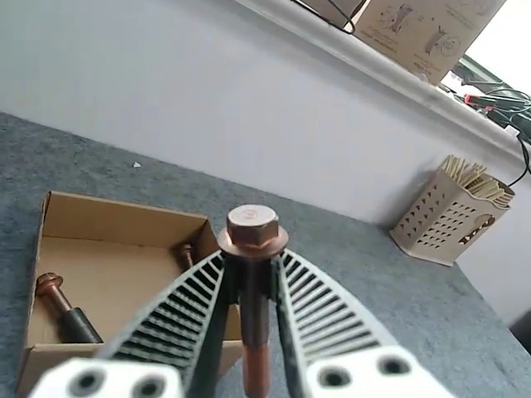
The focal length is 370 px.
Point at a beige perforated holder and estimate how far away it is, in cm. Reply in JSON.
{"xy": [448, 219], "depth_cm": 65.8}
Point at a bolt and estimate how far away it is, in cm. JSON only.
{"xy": [253, 240], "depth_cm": 10.6}
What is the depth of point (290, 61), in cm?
49.0
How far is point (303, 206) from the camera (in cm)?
64.4
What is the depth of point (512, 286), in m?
0.931
